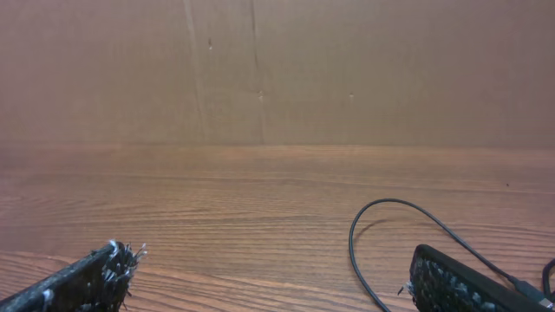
front-most of the spot at pixel (487,105), the spot at pixel (473,283)	spot at pixel (473,283)
Distance (the spot at pixel (473,283), the spot at pixel (46,82)) (m)	0.928
the spot at pixel (147,216)/the spot at pixel (225,278) farther from lens	spot at pixel (147,216)
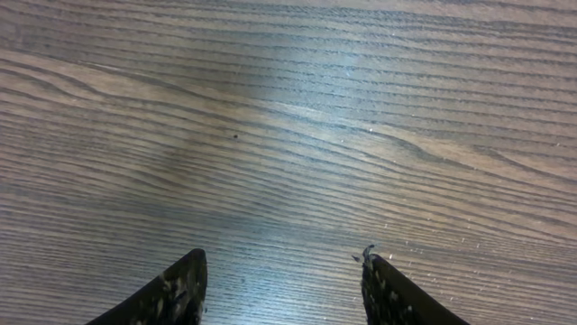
front-most of the spot at pixel (146,93), the spot at pixel (487,164)	spot at pixel (146,93)
Distance (the spot at pixel (270,108), the spot at pixel (146,93)) (m)	0.070
the spot at pixel (122,45)/the spot at pixel (517,79) farther from lens	spot at pixel (517,79)
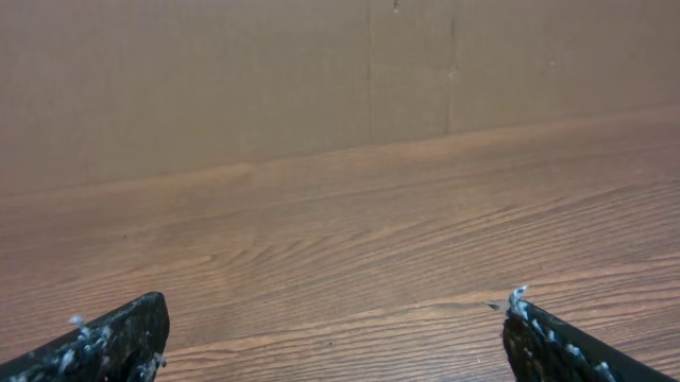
front-most of the spot at pixel (627,307), the spot at pixel (536,328)	spot at pixel (536,328)
Distance (the spot at pixel (354,140), the spot at pixel (409,348)) (m)	0.418
the spot at pixel (57,250)/the spot at pixel (409,348) farther from lens	spot at pixel (57,250)
